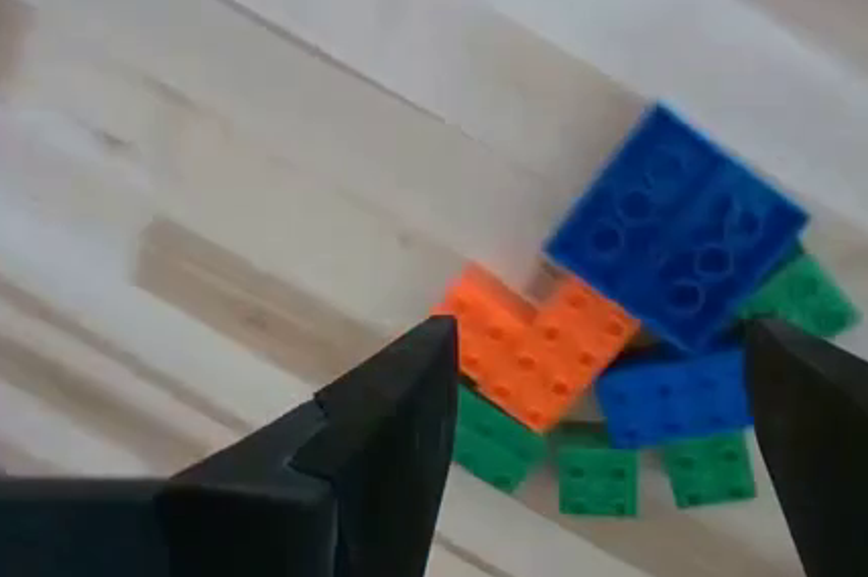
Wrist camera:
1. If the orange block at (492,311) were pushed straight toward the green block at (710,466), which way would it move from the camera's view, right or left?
right
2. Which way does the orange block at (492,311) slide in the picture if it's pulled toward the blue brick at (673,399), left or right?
right
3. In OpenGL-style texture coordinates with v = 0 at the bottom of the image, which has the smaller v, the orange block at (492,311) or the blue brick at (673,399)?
the blue brick
